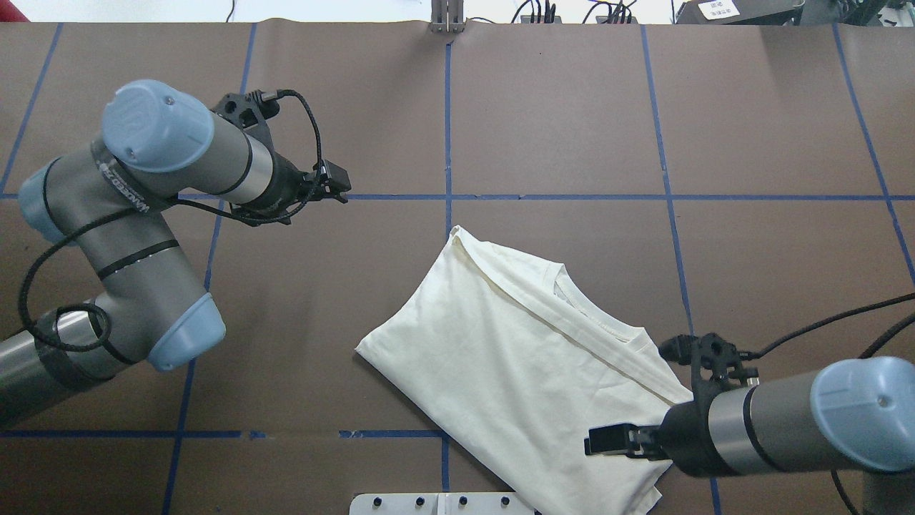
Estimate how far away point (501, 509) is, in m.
0.707
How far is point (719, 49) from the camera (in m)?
1.024
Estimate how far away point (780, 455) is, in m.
0.394
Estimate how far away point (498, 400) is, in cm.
76.5
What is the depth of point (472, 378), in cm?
77.5
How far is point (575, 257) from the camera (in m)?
0.859
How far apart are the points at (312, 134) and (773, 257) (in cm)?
85.2
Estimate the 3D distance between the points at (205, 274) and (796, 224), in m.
1.031
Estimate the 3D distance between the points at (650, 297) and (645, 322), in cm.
4.5
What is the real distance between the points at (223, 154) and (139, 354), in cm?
20.6
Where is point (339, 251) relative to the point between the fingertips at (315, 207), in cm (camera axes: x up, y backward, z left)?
-6.2, -13.1, -0.3
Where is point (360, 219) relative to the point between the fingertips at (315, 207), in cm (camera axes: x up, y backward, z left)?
-0.5, -16.0, -3.4
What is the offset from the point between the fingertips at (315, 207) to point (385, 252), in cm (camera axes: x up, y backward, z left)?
-6.3, -13.2, -8.2
